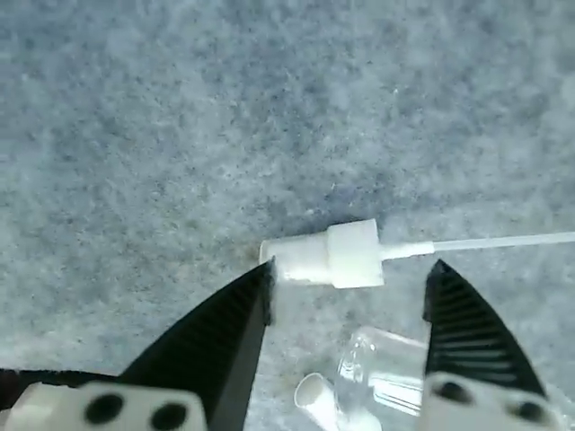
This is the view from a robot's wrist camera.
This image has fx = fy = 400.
### Work out how far point x=119, y=214 is from the camera's viewpoint. Measure in cm. Reply in plain English.
15.4 cm from the camera.

### Guess how far point x=36, y=347 is from the lens. Measure in cm. Reply in plain English.
The depth is 19.8 cm.

### what's the real distance point x=119, y=214 to point x=36, y=347
Measure in cm. Reply in plain English.
I'd say 9.7 cm.

